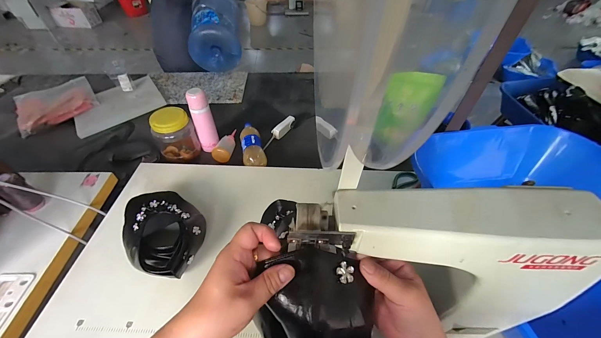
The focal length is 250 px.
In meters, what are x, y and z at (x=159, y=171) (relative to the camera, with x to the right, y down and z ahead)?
(-0.436, 0.008, 0.778)

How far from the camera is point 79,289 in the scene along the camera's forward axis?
546 millimetres

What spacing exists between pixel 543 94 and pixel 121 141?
196.7 cm

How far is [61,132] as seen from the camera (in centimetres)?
99.4

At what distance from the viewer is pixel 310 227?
246 millimetres

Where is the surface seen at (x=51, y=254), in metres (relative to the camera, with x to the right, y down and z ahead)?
(-0.578, 0.199, 0.586)

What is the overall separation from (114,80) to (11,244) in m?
0.744

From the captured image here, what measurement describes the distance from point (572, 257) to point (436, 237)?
0.428 ft

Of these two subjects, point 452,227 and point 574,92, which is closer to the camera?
point 452,227

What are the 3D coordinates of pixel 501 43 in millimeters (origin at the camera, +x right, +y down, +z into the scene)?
(417, -260, 522)

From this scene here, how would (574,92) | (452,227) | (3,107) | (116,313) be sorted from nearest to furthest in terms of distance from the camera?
(452,227) < (116,313) < (3,107) < (574,92)

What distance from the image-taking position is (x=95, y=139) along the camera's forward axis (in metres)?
0.980

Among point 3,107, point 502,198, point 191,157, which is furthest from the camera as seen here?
point 3,107

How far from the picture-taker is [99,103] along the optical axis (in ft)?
3.525

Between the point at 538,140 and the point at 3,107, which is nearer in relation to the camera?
the point at 538,140

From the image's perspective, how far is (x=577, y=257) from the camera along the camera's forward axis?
0.233 metres

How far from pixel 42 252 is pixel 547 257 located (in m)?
0.911

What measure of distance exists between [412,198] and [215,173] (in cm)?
61.4

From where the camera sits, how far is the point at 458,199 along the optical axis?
255 millimetres

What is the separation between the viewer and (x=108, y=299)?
0.546m

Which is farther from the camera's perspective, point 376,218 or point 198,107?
point 198,107

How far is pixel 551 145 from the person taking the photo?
680 millimetres

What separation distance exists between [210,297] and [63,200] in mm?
720
